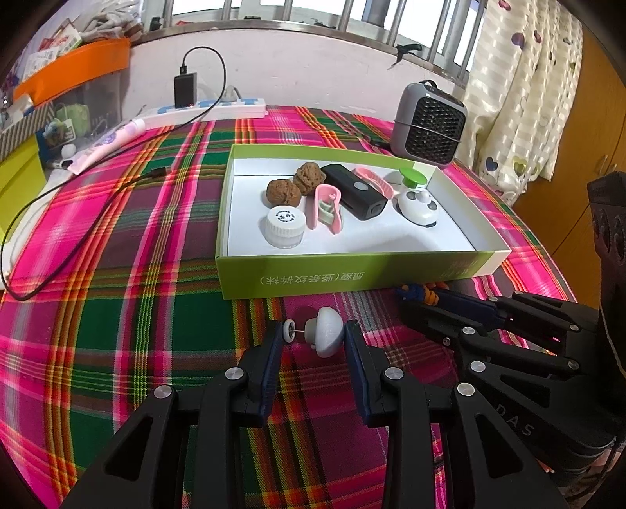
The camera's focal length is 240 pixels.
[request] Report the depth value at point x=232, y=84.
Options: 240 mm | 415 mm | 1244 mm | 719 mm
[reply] 415 mm
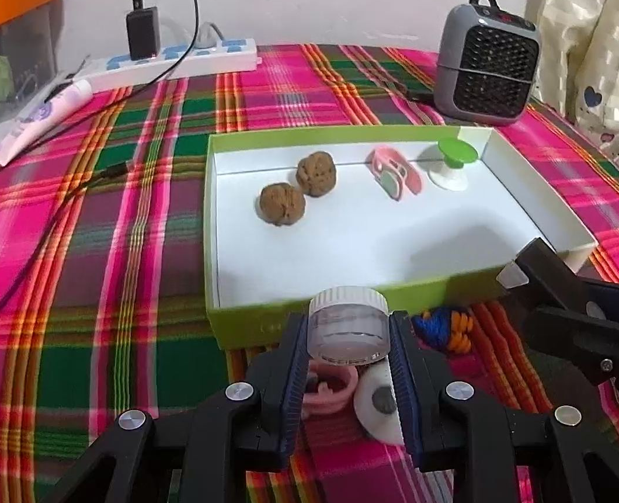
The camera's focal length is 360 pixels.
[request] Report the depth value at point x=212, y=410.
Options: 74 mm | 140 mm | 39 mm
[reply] 74 mm
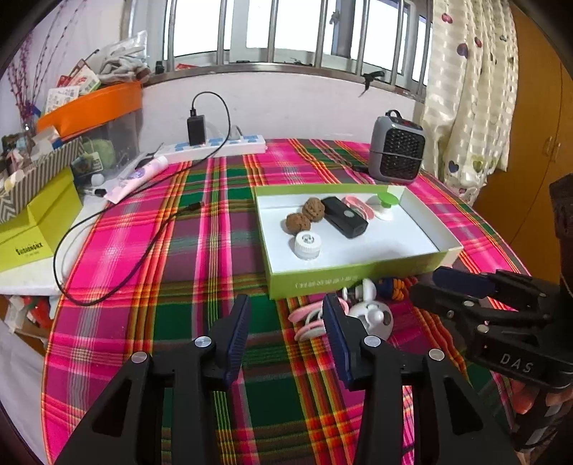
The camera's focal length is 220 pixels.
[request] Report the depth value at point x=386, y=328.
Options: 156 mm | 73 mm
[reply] 156 mm
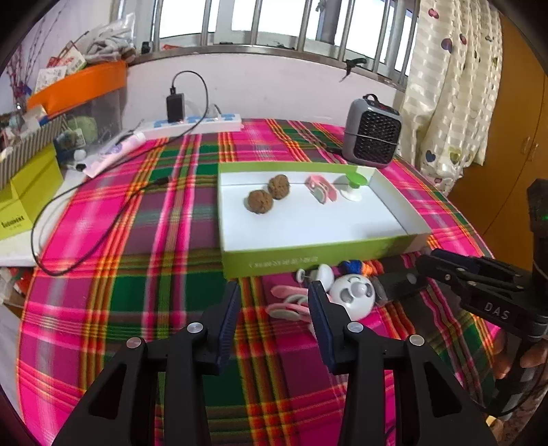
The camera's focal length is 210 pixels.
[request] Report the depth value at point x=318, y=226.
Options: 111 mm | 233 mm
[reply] 233 mm
